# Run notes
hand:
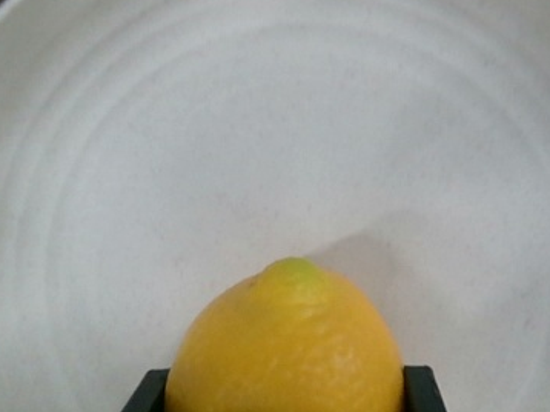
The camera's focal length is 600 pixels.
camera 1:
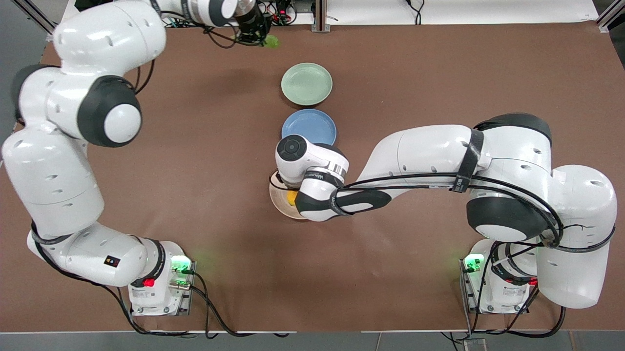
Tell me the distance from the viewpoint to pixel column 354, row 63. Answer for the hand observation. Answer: 16.8 cm
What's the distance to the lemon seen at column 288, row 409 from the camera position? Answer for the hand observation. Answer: 12.6 cm
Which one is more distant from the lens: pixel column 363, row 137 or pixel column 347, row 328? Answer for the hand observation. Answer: pixel column 363, row 137
